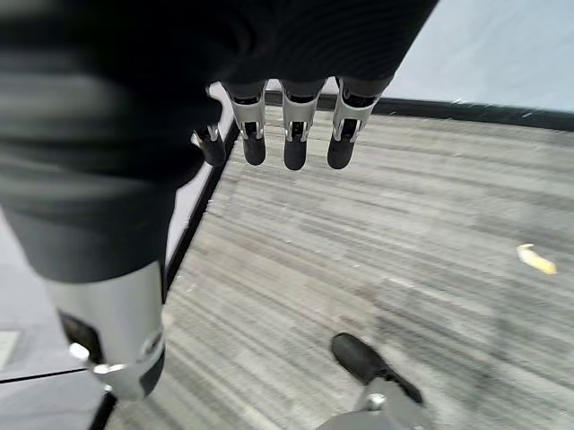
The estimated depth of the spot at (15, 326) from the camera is 52 centimetres.
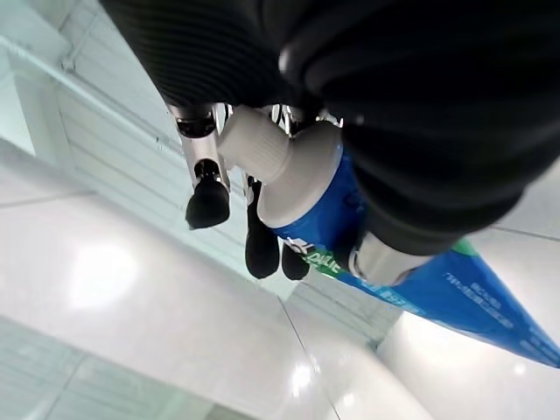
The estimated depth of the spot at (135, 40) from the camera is 7 centimetres.
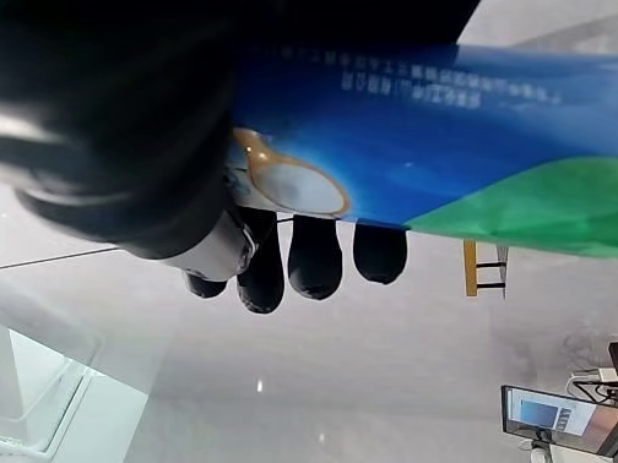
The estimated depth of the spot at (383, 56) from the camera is 8 centimetres.
